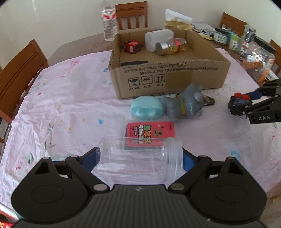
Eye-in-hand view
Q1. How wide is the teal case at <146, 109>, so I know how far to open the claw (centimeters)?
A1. 5.8 centimeters

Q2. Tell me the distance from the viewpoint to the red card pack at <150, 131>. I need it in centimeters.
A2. 20.6 centimeters

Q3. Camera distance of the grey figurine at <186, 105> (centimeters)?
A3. 19.7 centimeters

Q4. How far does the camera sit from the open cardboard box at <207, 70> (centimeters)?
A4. 22.1 centimeters

